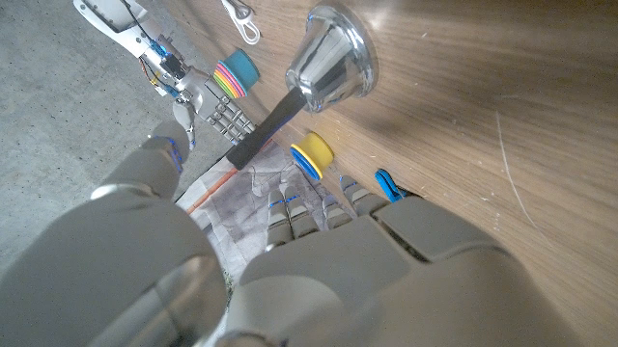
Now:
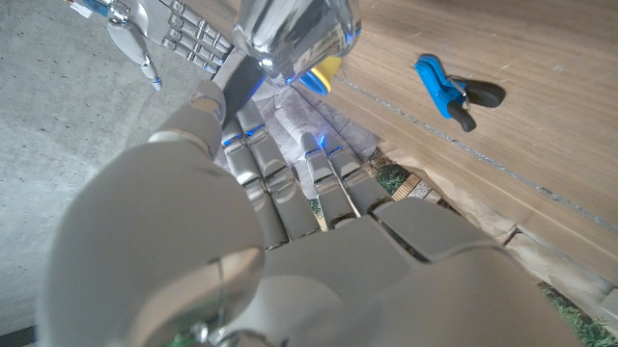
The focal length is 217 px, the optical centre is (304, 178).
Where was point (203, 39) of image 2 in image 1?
[236, 121]
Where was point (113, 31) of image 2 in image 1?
[176, 106]
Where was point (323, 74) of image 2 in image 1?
[317, 166]
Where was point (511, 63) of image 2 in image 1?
[424, 186]
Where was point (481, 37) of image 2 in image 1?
[405, 167]
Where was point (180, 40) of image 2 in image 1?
[219, 120]
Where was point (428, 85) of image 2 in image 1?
[384, 189]
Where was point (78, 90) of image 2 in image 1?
[124, 134]
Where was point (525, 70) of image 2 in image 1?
[432, 192]
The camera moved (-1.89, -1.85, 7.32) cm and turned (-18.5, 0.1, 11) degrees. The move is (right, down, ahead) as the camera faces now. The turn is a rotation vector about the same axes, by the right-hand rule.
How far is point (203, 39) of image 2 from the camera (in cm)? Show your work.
In image 1: (236, 121)
Lens distortion: small, but non-square pixels can throw off triangulation
Depth ≈ 42.6 cm
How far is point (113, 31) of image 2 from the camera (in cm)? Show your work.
In image 1: (176, 106)
Lens distortion: small, but non-square pixels can throw off triangulation
Depth ≈ 34.6 cm
